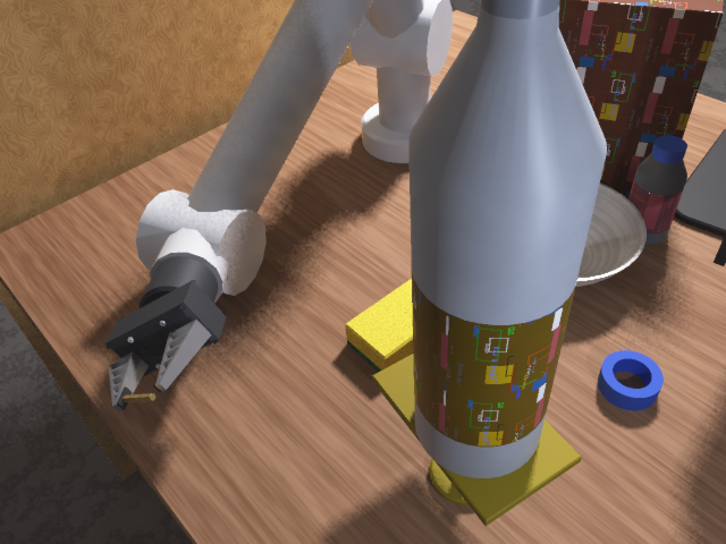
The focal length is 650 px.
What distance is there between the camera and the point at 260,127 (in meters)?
0.615

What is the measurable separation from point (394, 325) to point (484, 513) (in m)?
0.223

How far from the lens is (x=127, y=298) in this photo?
0.691 m

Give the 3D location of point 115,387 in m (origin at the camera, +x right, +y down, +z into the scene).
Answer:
(-0.192, 0.089, 0.501)

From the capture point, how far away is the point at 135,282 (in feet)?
2.322

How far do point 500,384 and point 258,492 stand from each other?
0.262 m

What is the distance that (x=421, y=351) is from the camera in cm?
37.2

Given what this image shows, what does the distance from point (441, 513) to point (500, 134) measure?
34.3 cm

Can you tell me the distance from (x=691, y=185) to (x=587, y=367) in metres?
0.301

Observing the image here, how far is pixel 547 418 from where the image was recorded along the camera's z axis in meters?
0.552

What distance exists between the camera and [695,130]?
838 millimetres

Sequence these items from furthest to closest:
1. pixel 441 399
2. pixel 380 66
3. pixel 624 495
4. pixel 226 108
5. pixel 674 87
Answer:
pixel 226 108
pixel 380 66
pixel 674 87
pixel 624 495
pixel 441 399

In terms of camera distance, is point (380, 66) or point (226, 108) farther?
point (226, 108)

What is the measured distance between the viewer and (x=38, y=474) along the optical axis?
122.6 centimetres

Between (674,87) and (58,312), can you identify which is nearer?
(674,87)

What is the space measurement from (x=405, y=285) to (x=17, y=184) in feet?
1.670

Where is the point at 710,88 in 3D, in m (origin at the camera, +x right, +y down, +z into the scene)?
(1.093, -0.576, 2.031)

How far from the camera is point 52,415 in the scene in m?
1.320

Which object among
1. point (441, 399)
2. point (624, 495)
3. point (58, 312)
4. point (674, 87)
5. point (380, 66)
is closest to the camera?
point (441, 399)

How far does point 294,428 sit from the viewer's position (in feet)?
1.845

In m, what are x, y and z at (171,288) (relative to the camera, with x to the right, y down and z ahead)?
(-0.161, 0.014, 0.543)

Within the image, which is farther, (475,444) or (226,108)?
(226,108)

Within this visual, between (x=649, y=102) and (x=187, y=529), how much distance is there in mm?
593
